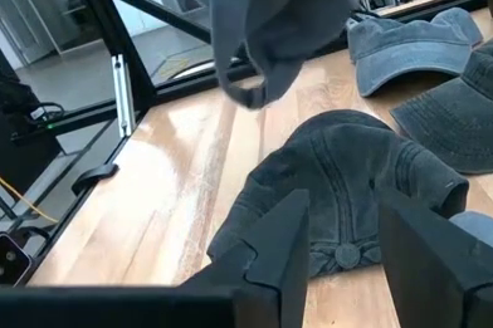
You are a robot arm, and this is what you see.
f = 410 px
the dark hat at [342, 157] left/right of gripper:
right
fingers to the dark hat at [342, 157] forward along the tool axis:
0.205 m
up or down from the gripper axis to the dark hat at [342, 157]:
down
